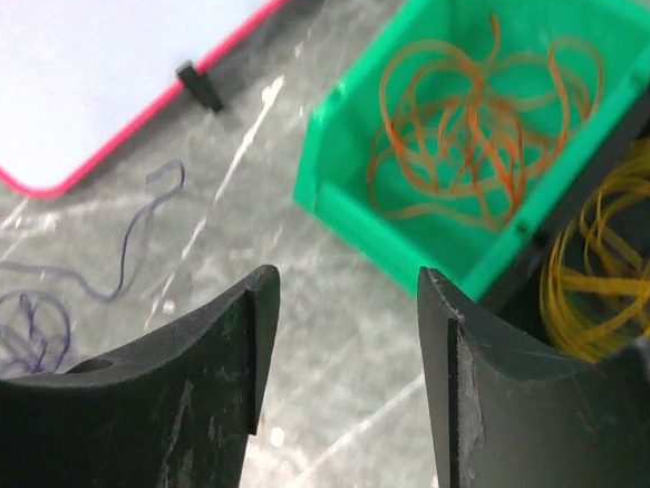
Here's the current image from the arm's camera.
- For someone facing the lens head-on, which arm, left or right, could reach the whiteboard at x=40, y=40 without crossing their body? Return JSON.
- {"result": "right"}
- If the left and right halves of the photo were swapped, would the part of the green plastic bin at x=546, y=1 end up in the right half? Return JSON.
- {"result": "no"}
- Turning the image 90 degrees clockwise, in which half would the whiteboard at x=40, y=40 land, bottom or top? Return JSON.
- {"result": "top"}
